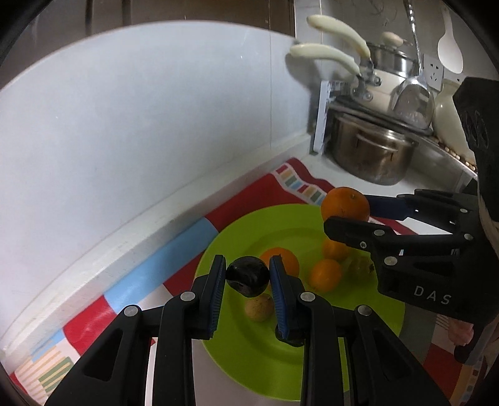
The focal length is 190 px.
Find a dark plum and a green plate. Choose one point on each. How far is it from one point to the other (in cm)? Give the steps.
Dark plum: pixel (248, 275), depth: about 10.5 cm
Green plate: pixel (245, 347), depth: about 13.1 cm
Offset in the image plane: about 7.7 cm
Depth offset = 13.1 - 10.5 = 2.6 cm
Straight-line distance = sqrt(offset in the image plane^2 + depth offset^2) = sqrt(7.7^2 + 2.6^2) = 8.1 cm
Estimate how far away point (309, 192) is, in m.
0.290
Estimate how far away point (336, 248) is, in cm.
18.1
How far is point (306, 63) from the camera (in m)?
0.262
